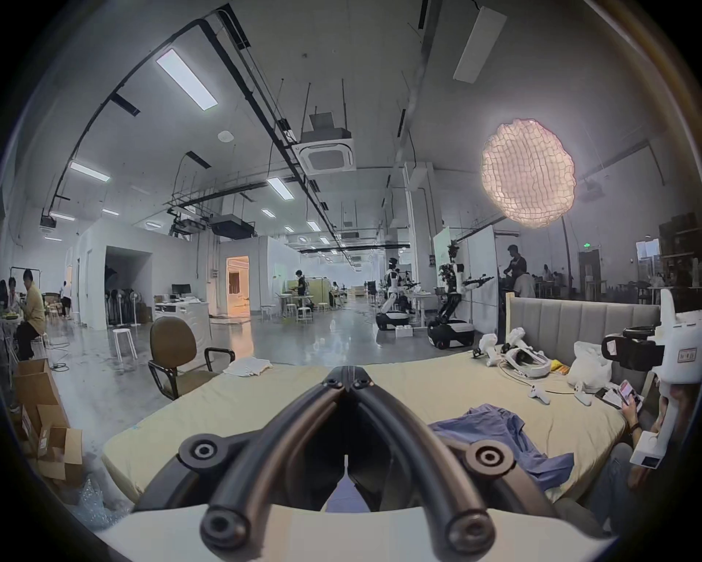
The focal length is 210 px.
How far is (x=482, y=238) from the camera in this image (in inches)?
114.48

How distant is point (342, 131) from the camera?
2855mm

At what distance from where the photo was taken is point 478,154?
509.7 centimetres

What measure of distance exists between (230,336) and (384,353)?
11.439ft

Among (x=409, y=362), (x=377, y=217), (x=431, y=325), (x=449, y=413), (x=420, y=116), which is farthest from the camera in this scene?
(x=377, y=217)

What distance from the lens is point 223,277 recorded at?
692.8cm

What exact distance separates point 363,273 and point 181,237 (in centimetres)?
719.3

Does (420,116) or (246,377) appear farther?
(420,116)

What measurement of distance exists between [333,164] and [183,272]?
645.6cm

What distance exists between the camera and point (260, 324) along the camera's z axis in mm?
5530

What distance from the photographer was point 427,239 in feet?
20.13

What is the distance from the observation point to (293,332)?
15.475 ft

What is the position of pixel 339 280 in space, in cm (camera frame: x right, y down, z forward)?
(-43.6, -6.5, 776.4)

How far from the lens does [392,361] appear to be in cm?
259.0

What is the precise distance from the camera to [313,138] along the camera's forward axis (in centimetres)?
284.3

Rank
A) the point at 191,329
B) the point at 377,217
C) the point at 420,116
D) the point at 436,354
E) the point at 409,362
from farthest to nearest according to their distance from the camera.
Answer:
the point at 377,217 → the point at 420,116 → the point at 436,354 → the point at 191,329 → the point at 409,362

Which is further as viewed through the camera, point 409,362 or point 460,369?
point 409,362

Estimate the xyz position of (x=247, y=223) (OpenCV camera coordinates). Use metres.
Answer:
(-3.768, -2.110, 6.752)

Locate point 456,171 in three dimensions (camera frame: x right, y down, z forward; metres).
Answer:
(3.839, -4.066, 6.293)

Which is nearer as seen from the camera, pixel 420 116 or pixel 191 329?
pixel 191 329

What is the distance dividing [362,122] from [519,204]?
4839 millimetres

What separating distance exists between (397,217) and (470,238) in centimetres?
445.7

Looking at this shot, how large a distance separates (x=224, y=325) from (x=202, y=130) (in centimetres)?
550.0
